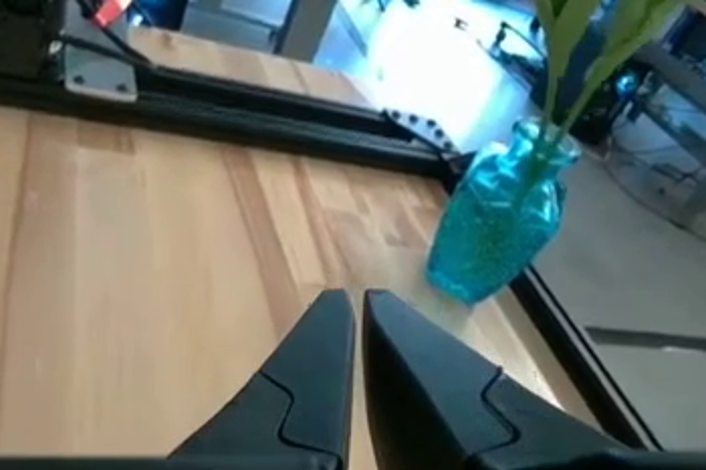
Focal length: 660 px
breadth of the teal vase = 2.7 in
the teal vase long side = 4.8 in
